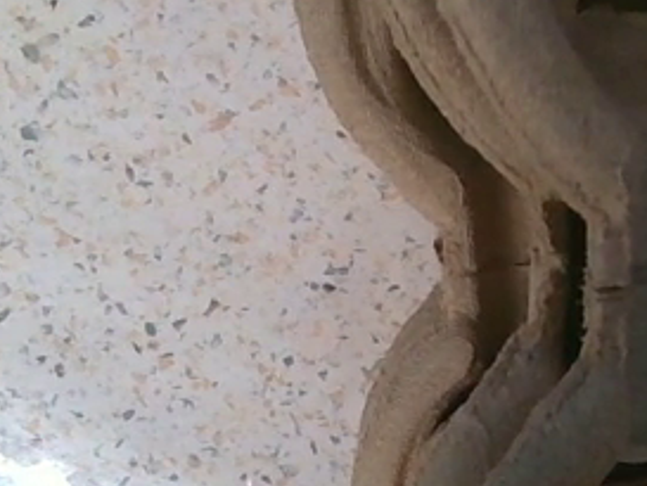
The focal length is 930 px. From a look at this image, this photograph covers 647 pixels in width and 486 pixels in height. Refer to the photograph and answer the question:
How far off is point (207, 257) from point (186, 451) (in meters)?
0.048

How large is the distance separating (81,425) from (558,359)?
0.530 feet

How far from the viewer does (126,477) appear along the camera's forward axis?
0.233m

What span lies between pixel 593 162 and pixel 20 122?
16.5 cm

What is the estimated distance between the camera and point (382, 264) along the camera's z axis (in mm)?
218

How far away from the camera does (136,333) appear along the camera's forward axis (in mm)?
227

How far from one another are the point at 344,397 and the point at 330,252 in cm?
3.5

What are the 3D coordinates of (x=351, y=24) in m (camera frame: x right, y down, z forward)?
(0.004, -0.029, 0.130)

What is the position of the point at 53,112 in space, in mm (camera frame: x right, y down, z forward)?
(-59, -28, 222)

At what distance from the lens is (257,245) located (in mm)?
221

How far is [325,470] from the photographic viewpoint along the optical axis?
22.7 cm

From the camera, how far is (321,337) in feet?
0.729

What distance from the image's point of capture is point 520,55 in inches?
3.43

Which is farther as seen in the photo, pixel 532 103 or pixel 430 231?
pixel 430 231

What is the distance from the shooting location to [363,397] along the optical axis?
0.223m

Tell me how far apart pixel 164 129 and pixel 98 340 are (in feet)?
0.171

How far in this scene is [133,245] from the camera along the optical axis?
0.736 ft

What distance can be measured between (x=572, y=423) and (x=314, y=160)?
0.138m

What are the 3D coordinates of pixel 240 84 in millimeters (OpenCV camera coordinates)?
(-17, -35, 216)
